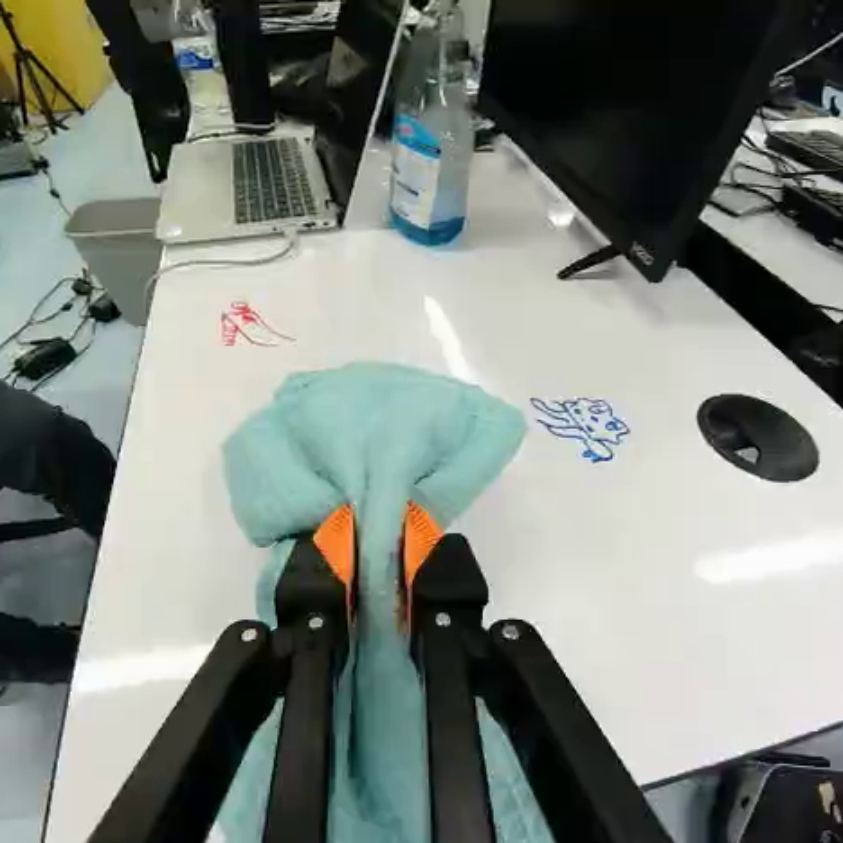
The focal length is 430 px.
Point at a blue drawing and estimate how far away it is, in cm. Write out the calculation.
Location: (580, 424)
Edge pixels: (553, 398), (619, 448)
Span in the image = √((619 − 553)² + (448 − 398)²) = 83 px
True span ≈ 6.5 cm
Depth = focal length × true span / span in the image = 430 × 6.5 / 83 = 33.7 cm
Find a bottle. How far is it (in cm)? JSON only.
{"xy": [431, 125], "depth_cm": 43.5}
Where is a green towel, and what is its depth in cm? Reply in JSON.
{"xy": [384, 424], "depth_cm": 18.2}
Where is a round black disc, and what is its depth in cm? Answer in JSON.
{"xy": [755, 440], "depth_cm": 33.9}
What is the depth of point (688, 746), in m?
0.219
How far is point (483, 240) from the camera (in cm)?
53.3
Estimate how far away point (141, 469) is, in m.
0.326
